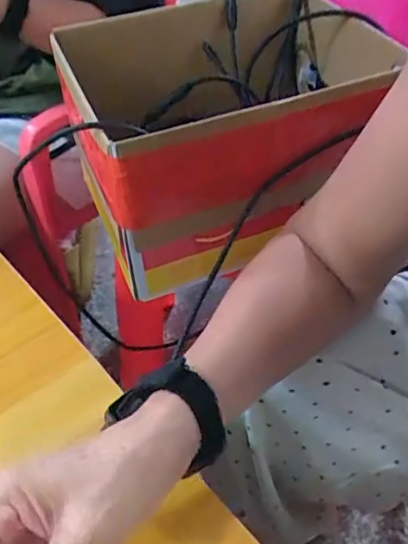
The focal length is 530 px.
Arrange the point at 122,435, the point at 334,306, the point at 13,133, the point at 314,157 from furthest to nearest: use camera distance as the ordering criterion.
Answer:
1. the point at 13,133
2. the point at 314,157
3. the point at 334,306
4. the point at 122,435

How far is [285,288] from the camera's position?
1.232 ft

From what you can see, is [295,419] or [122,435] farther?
[295,419]

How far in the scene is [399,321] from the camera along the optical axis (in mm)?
451

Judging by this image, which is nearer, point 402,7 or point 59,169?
point 59,169

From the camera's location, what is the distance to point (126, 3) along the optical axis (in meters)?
0.800

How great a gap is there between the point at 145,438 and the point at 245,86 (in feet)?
1.438

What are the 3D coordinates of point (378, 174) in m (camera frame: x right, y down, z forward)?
(0.113, -0.063, 0.349)

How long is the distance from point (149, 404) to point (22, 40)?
1.952ft

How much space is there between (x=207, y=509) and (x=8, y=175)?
590 millimetres

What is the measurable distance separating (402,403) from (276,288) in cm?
17.5

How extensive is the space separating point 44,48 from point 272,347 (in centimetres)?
56.8

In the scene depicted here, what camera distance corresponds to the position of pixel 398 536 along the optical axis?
0.789 metres

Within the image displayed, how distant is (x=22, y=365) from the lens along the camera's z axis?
42.2 cm

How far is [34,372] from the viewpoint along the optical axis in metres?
0.418

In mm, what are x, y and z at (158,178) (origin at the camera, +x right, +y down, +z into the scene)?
(-35, -73, 421)

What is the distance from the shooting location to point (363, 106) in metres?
0.454

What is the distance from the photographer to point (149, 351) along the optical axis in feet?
2.075

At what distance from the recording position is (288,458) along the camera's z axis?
0.525 metres

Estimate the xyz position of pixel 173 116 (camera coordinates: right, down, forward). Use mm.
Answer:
(-33, -165, 573)

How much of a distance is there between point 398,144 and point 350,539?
0.667m

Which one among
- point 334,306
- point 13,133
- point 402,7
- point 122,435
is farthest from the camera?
point 402,7

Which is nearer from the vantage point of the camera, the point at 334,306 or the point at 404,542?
the point at 334,306
